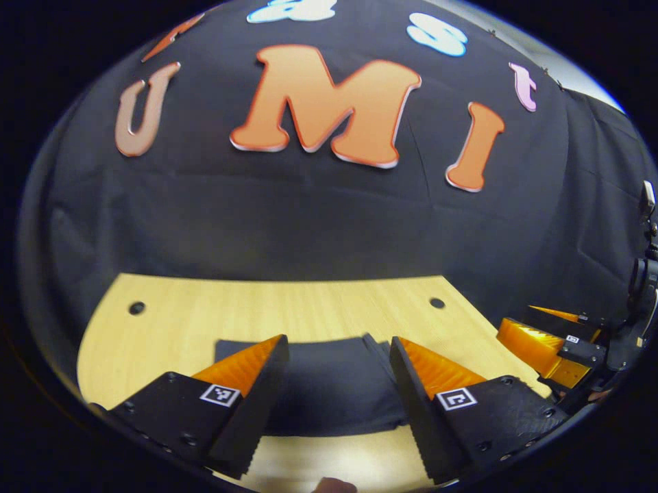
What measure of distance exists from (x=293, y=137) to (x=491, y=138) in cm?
47.9

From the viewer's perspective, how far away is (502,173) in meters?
0.419

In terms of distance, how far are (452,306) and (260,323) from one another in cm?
52.8

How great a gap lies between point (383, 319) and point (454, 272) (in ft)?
1.053

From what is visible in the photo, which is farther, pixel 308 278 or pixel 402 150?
pixel 308 278

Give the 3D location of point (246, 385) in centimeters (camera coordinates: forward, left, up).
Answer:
(7.7, 4.0, -7.2)

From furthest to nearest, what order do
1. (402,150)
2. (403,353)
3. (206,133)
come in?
1. (402,150)
2. (206,133)
3. (403,353)

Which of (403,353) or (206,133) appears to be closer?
(403,353)

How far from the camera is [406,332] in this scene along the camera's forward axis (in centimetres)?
45.4

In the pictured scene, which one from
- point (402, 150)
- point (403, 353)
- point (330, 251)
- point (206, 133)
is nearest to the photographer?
point (403, 353)

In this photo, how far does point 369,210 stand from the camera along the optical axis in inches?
20.47

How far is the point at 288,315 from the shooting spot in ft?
1.537

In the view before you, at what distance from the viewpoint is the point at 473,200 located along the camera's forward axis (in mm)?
477

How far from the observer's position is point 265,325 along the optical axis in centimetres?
42.7

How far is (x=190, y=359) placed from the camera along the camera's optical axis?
29.8 cm

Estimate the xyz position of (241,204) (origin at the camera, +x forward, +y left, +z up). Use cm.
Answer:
(45.2, 19.4, 10.6)

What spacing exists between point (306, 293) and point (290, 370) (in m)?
0.251

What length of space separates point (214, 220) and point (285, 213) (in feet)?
0.552

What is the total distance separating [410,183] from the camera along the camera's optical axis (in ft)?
1.586

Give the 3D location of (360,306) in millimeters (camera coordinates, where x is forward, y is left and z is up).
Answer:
(528, -79, -171)

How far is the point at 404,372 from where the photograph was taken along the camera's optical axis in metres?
0.099

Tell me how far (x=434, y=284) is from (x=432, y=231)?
0.759 ft

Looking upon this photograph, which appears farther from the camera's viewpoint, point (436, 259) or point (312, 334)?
point (436, 259)
